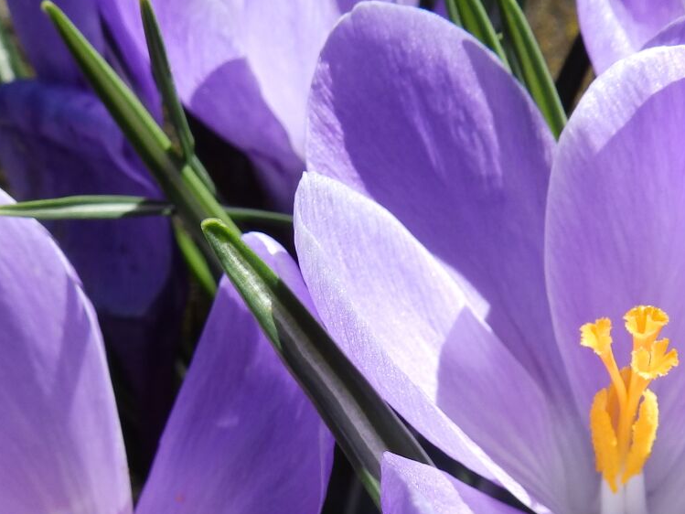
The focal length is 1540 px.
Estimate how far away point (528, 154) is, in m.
0.152
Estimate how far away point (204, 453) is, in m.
0.152
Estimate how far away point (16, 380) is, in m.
0.164
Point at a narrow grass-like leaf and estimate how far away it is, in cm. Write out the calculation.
Location: (316, 363)
Opposite edges: (208, 219), (416, 460)
Apparent size = √((416 − 208)² + (460 − 219)²) = 318 px
True size ≈ 2.9 cm
Depth = focal length × true size ÷ apparent size = 1540 × 2.9 ÷ 318 = 14.0 cm
